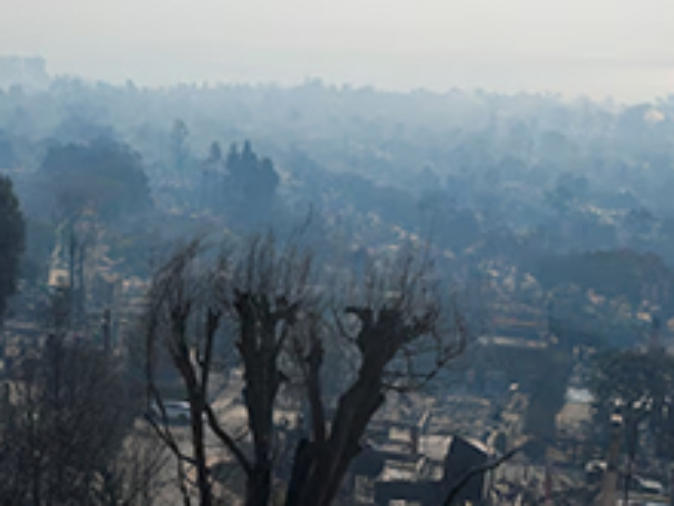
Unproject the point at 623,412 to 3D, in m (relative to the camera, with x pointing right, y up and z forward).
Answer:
(11.39, -6.55, 46.15)

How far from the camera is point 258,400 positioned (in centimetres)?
1463

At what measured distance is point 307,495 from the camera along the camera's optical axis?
14.4m

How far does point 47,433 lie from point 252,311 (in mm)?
12584

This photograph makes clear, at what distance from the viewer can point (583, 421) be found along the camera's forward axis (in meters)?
53.1

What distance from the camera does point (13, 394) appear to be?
1511 inches

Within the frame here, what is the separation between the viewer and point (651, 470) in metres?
44.7

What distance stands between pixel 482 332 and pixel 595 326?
30.5 feet

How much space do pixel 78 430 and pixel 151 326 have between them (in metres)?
11.6

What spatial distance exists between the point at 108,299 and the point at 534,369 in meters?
27.0

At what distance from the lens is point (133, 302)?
226 ft

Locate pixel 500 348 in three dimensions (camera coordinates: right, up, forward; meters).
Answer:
(9.13, -5.53, 64.14)

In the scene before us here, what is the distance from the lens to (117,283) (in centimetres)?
7503

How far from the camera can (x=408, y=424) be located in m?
50.0

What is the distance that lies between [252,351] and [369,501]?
73.8 ft

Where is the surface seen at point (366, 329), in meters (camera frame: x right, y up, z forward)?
(0.35, -1.02, 14.45)

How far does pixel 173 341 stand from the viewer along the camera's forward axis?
14944mm
